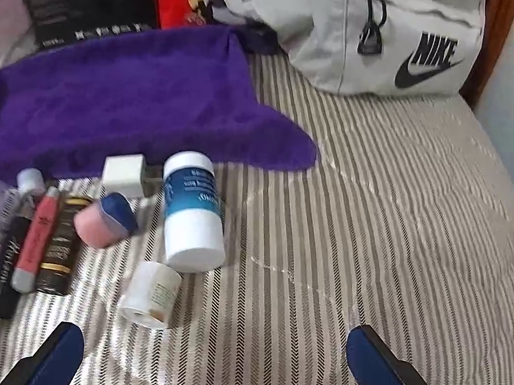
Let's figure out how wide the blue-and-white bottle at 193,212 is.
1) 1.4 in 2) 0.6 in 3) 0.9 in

1

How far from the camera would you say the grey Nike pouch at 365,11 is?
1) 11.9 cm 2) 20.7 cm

2

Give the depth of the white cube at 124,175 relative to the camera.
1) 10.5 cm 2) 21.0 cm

2

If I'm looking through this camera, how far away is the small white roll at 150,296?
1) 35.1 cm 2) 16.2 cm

2

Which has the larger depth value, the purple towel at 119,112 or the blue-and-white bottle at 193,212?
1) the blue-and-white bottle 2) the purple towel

2

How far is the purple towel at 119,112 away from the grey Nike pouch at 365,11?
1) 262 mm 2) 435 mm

1

